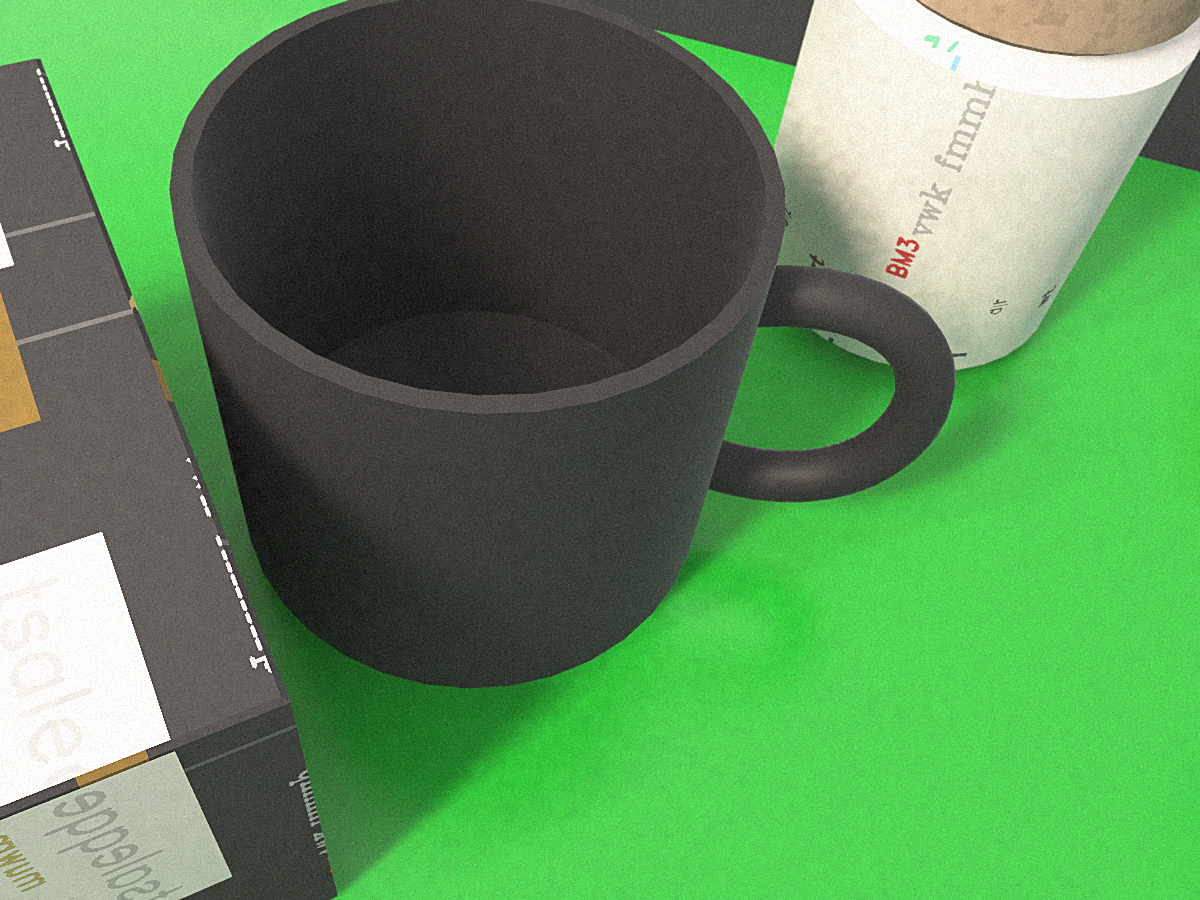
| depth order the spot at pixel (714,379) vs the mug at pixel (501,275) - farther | mug at pixel (501,275) |
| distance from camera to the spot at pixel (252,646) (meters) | 0.148 |
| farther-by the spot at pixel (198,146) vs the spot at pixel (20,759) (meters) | 0.050 |
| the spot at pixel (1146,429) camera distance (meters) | 0.285 |
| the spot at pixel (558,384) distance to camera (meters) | 0.271 |
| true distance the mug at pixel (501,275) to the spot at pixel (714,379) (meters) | 0.098 |
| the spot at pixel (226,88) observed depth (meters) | 0.195 |
